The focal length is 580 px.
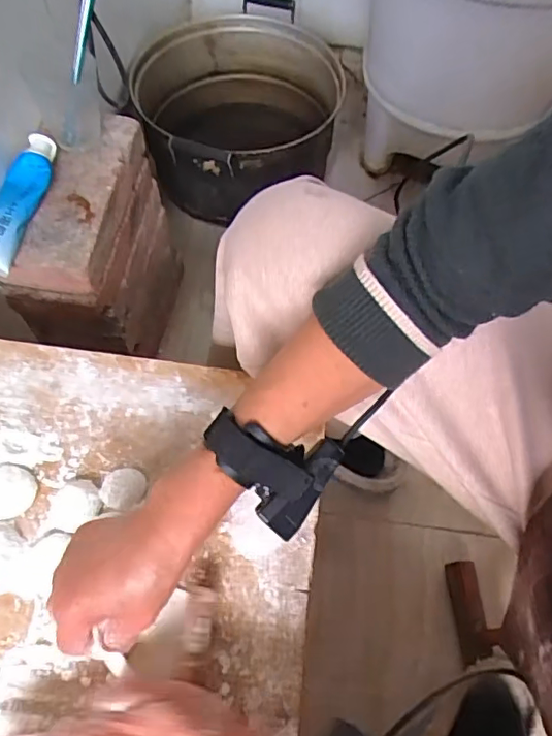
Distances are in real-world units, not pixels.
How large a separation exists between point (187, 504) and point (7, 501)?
194 mm

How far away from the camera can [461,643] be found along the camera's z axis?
27.21 inches

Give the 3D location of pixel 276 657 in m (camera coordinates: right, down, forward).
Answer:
(0.000, 0.208, 0.423)

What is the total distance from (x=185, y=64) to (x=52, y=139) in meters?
0.522

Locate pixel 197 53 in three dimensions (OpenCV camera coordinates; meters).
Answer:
(-0.145, -0.584, 1.050)

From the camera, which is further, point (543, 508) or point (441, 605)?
point (441, 605)

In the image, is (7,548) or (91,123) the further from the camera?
(91,123)

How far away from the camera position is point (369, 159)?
3.660 feet

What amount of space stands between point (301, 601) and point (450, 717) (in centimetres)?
29.7

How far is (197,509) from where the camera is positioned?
0.354m

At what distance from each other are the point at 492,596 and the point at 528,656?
0.385 m

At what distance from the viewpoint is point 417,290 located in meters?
0.326

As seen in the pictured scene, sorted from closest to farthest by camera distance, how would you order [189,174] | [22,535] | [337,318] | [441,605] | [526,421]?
[337,318]
[526,421]
[22,535]
[441,605]
[189,174]

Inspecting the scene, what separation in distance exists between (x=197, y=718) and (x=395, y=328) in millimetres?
266

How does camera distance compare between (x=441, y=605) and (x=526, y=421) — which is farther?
(x=441, y=605)

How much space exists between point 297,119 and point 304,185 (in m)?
0.834

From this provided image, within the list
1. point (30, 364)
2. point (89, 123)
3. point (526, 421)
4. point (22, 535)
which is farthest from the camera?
point (89, 123)

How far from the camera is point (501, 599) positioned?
720mm

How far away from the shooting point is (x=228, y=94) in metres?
1.129

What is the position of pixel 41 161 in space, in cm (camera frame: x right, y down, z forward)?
(-25.7, -22.7, 62.9)

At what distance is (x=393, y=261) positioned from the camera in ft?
1.088

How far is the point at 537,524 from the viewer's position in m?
0.375

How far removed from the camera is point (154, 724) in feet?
1.177
